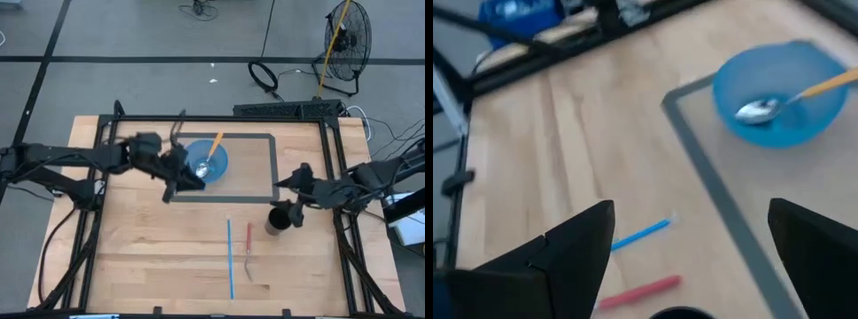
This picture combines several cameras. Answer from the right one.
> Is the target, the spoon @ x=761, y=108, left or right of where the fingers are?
In this image, the spoon @ x=761, y=108 sits on the gripper's right.
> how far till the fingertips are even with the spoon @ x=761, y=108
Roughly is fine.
Along the gripper's pointing direction, the spoon @ x=761, y=108 lies ahead of the fingertips by 33 cm.
